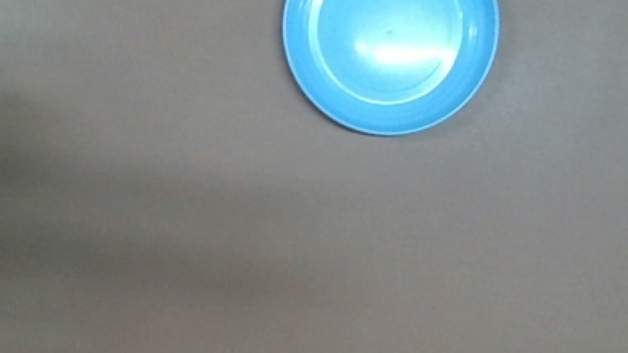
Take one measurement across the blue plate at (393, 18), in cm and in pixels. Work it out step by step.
Actual span: about 19.7 cm
Opposite edges: (283, 25), (498, 25)
Span in pixels = 498 - 283 = 215 px
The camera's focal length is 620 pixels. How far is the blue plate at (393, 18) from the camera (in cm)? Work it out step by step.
Distance from the camera = focal length * actual span / span in pixels = 620 * 19.7 / 215 = 56.8 cm
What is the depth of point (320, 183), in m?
0.605
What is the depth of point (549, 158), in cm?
59.2
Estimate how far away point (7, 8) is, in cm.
60.0
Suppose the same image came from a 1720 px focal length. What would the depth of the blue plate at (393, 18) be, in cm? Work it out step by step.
Distance from the camera = focal length * actual span / span in pixels = 1720 * 19.7 / 215 = 157.6 cm
